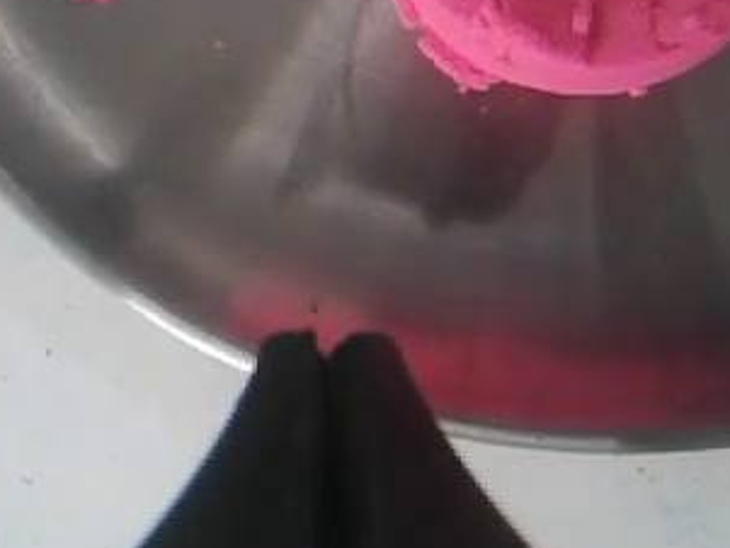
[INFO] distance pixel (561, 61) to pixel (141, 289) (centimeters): 7.7
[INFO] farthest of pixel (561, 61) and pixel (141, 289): pixel (141, 289)
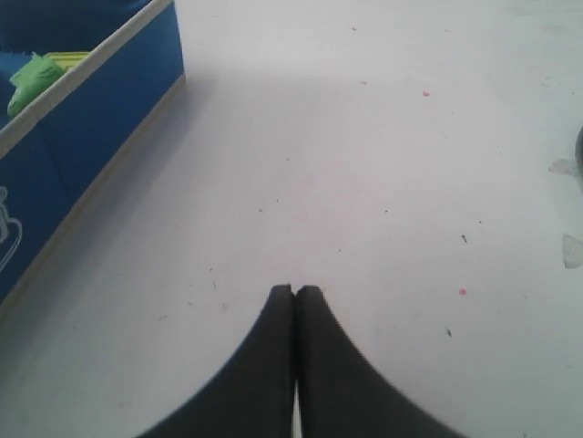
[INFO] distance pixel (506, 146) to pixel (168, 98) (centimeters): 30.3
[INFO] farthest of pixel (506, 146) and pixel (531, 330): pixel (506, 146)
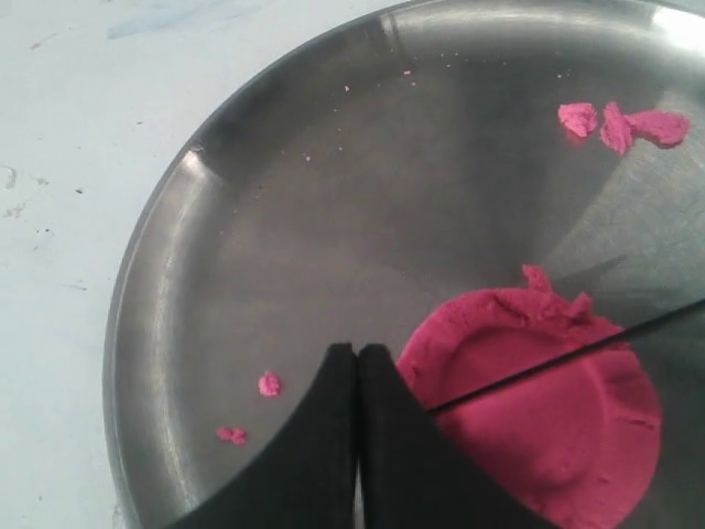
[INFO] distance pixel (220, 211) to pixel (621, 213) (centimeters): 14.2
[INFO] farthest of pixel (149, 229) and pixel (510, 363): pixel (149, 229)
